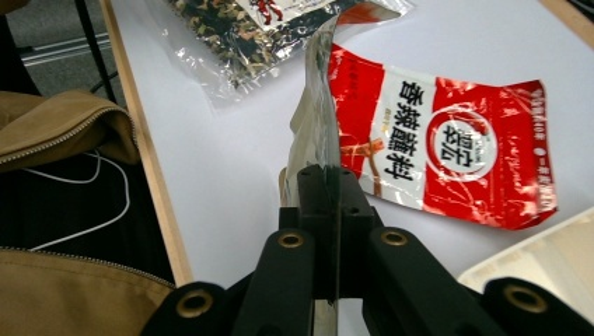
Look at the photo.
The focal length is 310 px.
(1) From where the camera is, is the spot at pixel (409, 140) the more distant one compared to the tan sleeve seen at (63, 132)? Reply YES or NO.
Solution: YES
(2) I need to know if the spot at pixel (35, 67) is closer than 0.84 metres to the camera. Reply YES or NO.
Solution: NO
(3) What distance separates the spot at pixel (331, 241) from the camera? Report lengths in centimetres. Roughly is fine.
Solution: 7 centimetres
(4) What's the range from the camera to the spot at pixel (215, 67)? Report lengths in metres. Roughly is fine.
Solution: 0.30 metres
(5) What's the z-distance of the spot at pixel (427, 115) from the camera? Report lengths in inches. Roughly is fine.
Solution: 12 inches
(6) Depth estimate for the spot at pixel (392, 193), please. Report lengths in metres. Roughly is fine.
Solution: 0.26 metres
